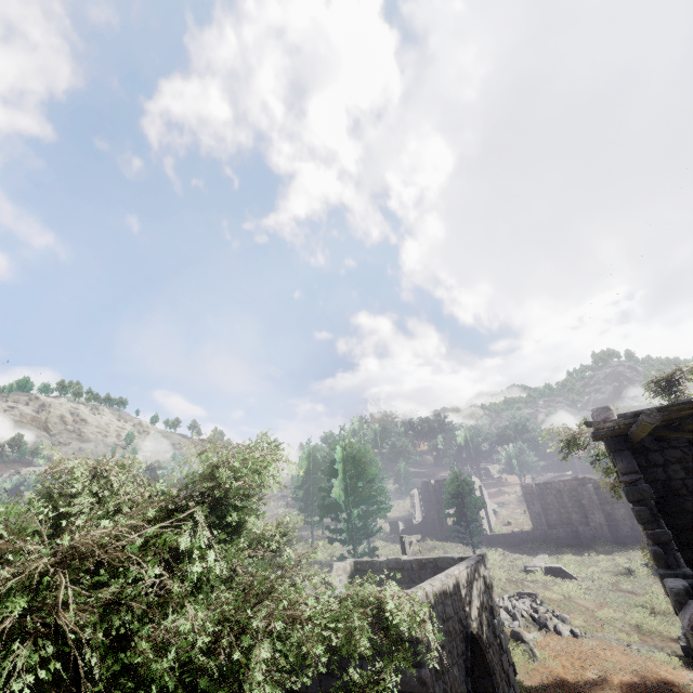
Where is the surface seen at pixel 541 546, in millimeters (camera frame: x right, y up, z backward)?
(18755, -19171, -33250)

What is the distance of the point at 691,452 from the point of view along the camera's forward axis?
981cm

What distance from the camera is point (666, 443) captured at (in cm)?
1016

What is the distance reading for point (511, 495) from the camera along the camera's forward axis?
2206 inches

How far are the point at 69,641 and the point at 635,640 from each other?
24230 mm

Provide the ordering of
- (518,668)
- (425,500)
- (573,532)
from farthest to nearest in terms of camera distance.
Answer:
(425,500), (573,532), (518,668)

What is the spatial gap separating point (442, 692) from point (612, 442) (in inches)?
293

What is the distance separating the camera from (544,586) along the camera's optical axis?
23297 mm

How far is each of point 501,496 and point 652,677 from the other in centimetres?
4669

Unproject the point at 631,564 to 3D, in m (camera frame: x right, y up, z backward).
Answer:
(22.16, -16.94, -26.91)

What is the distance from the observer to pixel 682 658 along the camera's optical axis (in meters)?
15.1

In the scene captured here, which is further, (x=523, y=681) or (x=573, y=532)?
(x=573, y=532)

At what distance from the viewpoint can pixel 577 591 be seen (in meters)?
22.1

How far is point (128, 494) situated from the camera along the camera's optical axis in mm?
6930

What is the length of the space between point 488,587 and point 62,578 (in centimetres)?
1308

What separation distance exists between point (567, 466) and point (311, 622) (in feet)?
301

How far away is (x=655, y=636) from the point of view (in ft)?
54.7

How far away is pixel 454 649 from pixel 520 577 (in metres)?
21.3

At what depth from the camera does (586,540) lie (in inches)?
1287

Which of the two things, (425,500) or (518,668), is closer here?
(518,668)

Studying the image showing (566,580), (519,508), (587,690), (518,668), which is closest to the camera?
(587,690)

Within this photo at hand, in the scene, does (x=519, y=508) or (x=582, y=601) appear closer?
(x=582, y=601)

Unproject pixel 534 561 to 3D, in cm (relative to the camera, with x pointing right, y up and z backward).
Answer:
(1544, -1766, -2847)
